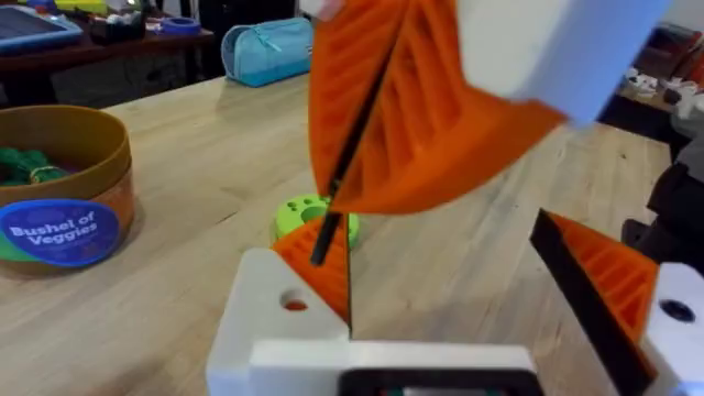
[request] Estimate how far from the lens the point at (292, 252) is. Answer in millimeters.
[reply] I'd say 147 millimeters.
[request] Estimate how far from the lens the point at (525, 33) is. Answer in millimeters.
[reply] I'd say 77 millimeters.
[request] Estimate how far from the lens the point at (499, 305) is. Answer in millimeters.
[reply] I'd say 383 millimeters.
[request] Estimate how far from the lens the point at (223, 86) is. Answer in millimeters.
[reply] I'd say 737 millimeters.
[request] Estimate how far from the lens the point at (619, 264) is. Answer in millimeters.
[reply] I'd say 106 millimeters.
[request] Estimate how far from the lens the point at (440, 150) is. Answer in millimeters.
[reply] I'd say 100 millimeters.
